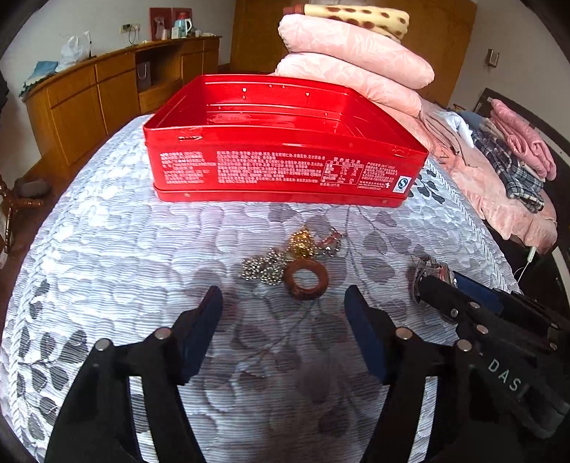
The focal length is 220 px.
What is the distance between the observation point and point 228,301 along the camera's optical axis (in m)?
0.129

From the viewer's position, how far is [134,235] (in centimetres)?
14.8

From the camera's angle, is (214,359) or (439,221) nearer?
(214,359)

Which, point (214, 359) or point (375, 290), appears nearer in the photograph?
point (214, 359)

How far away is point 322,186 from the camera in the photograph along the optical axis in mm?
184

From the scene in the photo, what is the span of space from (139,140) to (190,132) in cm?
18.5

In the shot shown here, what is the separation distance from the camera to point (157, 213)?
0.166 meters

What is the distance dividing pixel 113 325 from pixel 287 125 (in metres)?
0.348

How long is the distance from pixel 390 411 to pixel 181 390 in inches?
4.04

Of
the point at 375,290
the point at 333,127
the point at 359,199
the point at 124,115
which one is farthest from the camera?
the point at 124,115

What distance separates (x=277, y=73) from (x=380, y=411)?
102.8 cm

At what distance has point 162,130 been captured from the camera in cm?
12.6

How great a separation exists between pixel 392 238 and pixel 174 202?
0.195 meters

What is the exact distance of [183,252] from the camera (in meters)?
0.146

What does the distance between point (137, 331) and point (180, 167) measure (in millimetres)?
119

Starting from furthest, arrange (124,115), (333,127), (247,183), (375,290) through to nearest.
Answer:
1. (124,115)
2. (333,127)
3. (247,183)
4. (375,290)

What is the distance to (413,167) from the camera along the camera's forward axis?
17.5cm

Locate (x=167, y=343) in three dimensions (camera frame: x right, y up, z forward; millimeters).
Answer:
(-42, -40, 65)

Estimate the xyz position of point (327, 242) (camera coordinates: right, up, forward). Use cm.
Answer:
(3.2, -0.8, 16.9)

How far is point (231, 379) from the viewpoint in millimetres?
98

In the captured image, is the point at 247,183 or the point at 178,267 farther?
the point at 247,183

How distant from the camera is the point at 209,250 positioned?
0.151 meters

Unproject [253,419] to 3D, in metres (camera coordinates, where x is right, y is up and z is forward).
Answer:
(-0.016, -0.096, 0.084)
